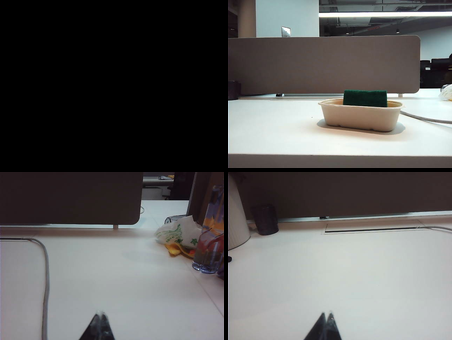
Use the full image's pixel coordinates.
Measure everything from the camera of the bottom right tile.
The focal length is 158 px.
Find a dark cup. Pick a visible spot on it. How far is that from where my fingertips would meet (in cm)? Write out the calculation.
Where the fingertips would meet: at (328, 318), depth ≈ 21.8 cm
Dark cup: at (265, 219), depth ≈ 55.1 cm
Ahead = object depth − fingertip depth = 55.1 − 21.8 = 33.3 cm
Right of the fingertips ≈ -24.7 cm
Down from the fingertips ≈ -21.5 cm
Distance = √(ahead² + right² + down²) = √(33.3² + (-24.7)² + (-21.5)²) = 46.7 cm
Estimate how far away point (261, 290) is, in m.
0.313
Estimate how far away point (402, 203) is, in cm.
60.7
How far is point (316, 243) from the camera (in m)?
0.476
